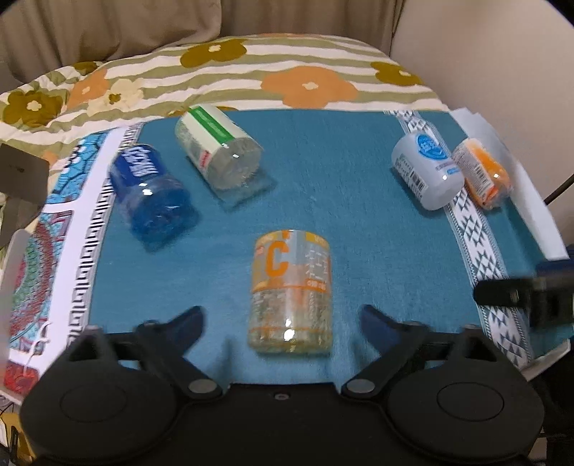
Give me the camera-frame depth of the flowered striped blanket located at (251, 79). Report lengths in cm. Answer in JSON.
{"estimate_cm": 71.8}
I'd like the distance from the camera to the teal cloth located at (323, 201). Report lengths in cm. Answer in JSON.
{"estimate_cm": 27.2}
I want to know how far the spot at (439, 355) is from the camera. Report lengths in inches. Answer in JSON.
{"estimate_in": 3.3}
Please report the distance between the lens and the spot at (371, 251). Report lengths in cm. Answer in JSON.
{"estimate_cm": 24.7}
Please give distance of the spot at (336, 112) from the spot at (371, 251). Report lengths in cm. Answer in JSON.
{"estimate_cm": 23.1}
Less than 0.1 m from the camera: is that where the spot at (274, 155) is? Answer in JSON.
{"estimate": false}
